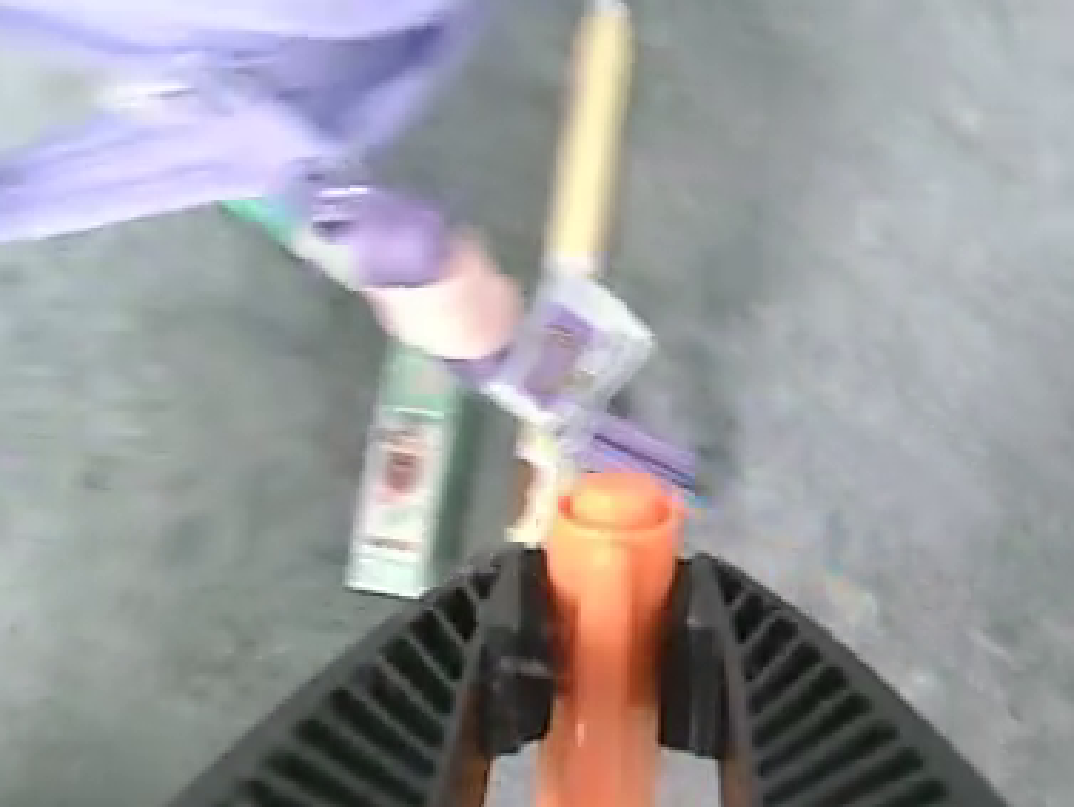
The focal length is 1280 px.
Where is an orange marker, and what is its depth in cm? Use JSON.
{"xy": [611, 540], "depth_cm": 12.0}
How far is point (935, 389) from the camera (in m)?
0.30
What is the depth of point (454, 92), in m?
0.33
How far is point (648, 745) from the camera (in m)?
0.13
